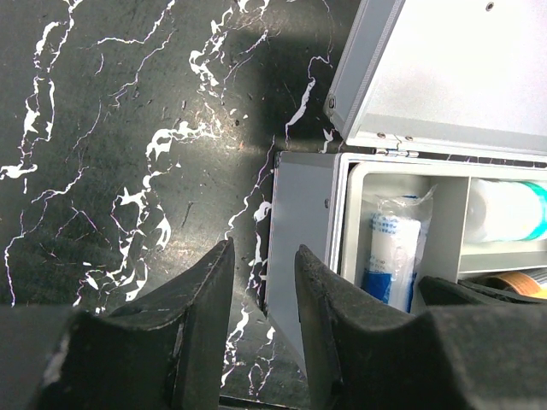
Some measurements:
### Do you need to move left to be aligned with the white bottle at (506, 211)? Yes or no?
no

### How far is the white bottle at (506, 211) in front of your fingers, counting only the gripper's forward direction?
about 2.3 inches

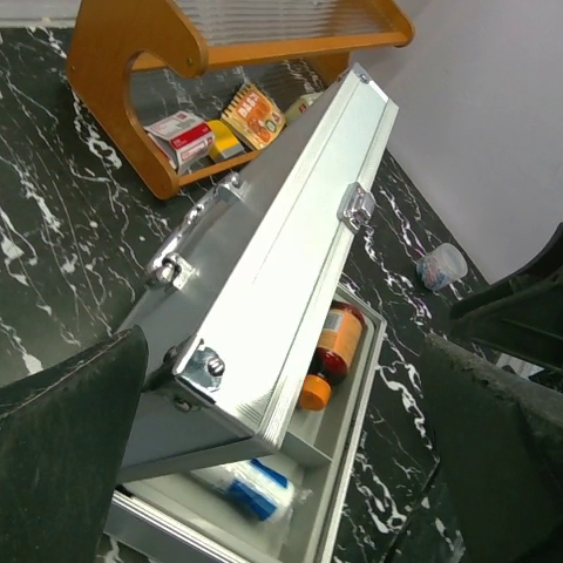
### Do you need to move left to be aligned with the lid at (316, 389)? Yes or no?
no

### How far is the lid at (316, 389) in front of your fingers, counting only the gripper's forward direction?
about 3.6 inches

